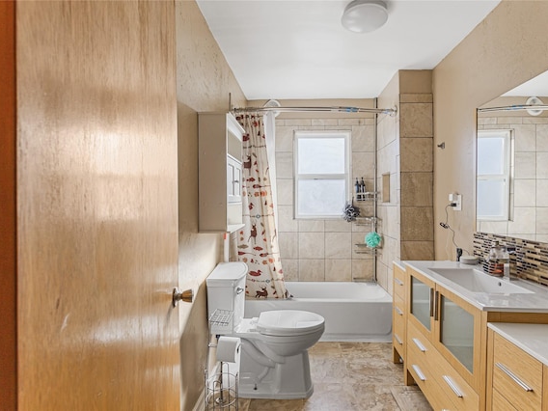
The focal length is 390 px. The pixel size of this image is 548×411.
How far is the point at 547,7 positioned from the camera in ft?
6.19

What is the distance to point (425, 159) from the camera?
3.39 meters

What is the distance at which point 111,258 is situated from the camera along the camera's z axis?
72cm

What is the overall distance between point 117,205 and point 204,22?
206 cm

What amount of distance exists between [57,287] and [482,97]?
2.68m

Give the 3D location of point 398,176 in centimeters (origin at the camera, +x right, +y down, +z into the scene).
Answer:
(110, -26, 342)

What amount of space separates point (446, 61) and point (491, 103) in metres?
0.91

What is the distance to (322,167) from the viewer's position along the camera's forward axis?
452cm

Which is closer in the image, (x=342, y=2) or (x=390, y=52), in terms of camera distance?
(x=342, y=2)

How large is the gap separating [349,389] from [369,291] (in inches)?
62.1

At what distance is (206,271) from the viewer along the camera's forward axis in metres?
2.59

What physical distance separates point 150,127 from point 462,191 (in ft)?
8.23

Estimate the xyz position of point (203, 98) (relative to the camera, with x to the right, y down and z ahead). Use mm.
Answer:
(-450, -676, 2470)

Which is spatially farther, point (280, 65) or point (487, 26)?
point (280, 65)

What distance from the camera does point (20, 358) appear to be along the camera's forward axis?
1.56 ft

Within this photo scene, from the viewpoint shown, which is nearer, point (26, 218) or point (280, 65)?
point (26, 218)

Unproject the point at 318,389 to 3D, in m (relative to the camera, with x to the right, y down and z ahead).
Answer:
(0.31, 1.26, 2.67)

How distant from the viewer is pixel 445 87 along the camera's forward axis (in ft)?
10.3

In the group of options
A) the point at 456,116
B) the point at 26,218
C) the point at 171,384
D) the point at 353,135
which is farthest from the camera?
the point at 353,135

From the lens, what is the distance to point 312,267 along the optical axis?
14.6 ft

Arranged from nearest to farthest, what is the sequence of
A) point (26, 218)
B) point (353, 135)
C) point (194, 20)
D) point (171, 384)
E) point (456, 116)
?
point (26, 218) < point (171, 384) < point (194, 20) < point (456, 116) < point (353, 135)

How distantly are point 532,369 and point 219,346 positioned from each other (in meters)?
1.64

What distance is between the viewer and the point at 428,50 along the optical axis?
117 inches
